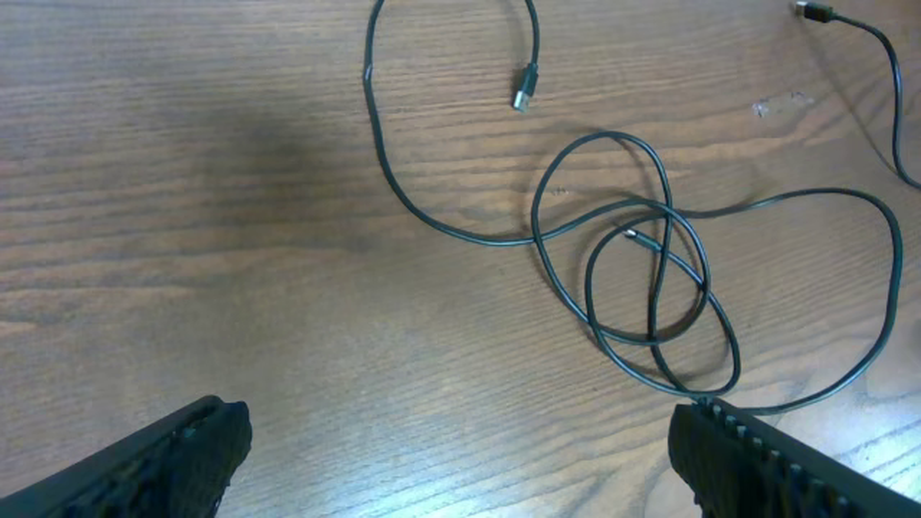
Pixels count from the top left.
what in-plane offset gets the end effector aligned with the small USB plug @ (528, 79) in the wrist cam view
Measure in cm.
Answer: Right by 4.9cm and up by 3.9cm
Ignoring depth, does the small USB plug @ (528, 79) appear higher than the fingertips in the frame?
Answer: Yes
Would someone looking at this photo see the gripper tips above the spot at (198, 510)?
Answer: Yes
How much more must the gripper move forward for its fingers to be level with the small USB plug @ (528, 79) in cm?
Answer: Roughly 30.4cm
